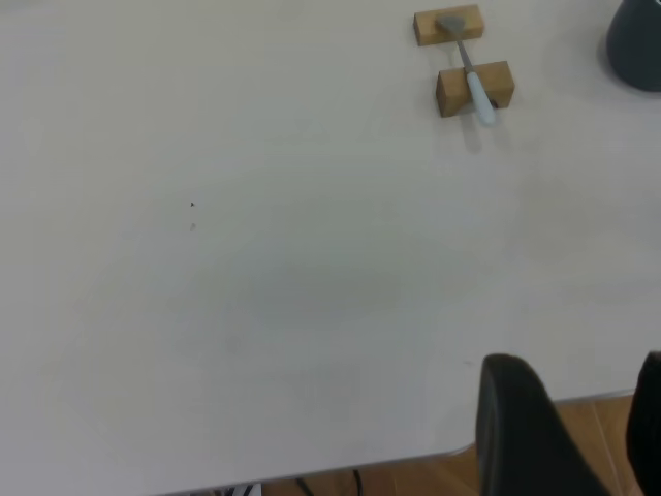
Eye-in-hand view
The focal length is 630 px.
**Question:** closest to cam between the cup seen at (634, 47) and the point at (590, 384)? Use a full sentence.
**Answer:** Looking at the cup seen at (634, 47) and the point at (590, 384), the camera sits closer to the point at (590, 384).

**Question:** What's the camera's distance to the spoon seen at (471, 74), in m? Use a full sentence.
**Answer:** The range from the camera to the spoon seen at (471, 74) is 0.563m.

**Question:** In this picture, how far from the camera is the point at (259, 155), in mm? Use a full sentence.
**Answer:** The z-distance from the camera to the point at (259, 155) is 580mm.

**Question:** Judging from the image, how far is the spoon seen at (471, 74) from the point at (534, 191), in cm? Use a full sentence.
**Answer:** As the crow flies, the spoon seen at (471, 74) to the point at (534, 191) is 11.8cm.

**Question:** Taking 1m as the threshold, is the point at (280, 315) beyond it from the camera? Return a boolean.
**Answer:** False

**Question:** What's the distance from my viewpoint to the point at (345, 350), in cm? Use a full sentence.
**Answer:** The distance between the lens and the point at (345, 350) is 49.1cm.

